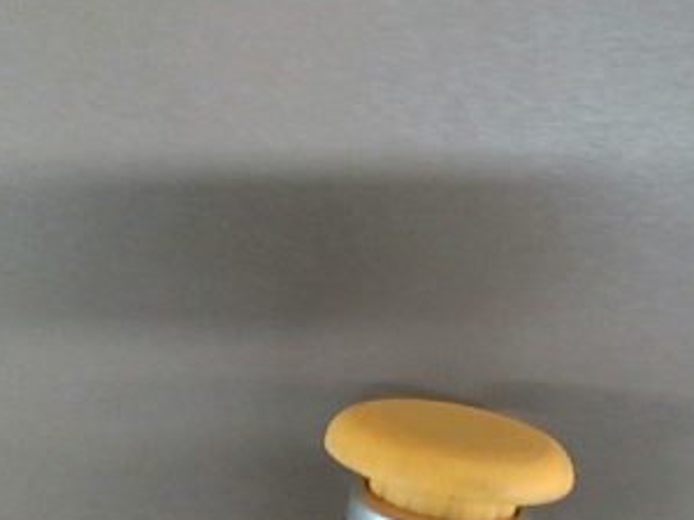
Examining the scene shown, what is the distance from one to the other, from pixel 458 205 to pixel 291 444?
0.057 meters

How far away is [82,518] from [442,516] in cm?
8.8

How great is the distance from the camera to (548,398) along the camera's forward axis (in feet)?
0.554

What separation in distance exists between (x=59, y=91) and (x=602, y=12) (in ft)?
0.336

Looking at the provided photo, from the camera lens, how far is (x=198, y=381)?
178 millimetres

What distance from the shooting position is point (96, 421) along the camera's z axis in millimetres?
182

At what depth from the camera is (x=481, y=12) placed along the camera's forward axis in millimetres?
165

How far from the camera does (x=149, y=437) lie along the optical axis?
0.181 meters

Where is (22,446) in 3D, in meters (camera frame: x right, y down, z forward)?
(-0.063, 0.037, 0.184)

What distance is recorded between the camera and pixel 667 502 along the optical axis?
0.167 meters

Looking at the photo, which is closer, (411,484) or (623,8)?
(411,484)

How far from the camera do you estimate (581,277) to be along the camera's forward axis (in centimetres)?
16.6

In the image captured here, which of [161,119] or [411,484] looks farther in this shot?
[161,119]

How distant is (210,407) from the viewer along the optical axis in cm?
17.8

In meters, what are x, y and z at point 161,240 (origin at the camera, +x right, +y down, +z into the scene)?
(-0.035, -0.004, 0.177)

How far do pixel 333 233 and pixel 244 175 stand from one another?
2.0 centimetres
